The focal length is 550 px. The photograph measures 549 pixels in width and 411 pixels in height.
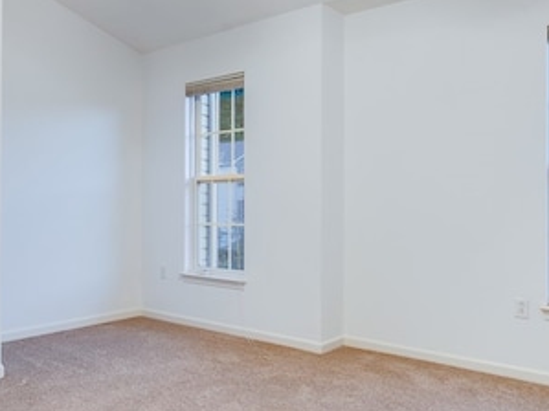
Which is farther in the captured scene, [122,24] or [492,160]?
[122,24]

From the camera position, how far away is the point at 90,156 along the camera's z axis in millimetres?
4685

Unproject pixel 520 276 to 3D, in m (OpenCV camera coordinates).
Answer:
(1.47, 0.43, 3.52)

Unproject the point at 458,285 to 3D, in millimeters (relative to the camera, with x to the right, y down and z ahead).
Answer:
(1175, 521, 3733)

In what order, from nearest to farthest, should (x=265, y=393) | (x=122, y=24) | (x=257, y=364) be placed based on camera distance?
(x=265, y=393) → (x=257, y=364) → (x=122, y=24)

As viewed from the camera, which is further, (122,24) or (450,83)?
(122,24)

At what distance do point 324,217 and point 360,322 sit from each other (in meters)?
0.83

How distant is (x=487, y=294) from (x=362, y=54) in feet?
6.18

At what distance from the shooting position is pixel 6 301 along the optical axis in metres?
4.02

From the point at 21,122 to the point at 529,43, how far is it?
361 centimetres

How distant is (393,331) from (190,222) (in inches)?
76.9

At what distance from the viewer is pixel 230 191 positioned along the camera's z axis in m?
4.66

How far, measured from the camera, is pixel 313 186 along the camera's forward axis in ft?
13.1

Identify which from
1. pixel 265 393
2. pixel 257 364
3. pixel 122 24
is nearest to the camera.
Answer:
pixel 265 393

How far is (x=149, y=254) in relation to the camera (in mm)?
5062

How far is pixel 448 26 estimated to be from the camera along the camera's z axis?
378 cm

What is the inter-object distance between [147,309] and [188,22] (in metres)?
2.61

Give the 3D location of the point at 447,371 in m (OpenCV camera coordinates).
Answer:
(1.08, 1.06, 3.63)

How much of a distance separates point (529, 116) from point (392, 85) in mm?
923

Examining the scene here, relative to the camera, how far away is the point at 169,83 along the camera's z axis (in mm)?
4923

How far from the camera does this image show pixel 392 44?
13.2 ft

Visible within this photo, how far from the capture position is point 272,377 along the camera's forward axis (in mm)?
3382

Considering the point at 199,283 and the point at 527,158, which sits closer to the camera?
the point at 527,158
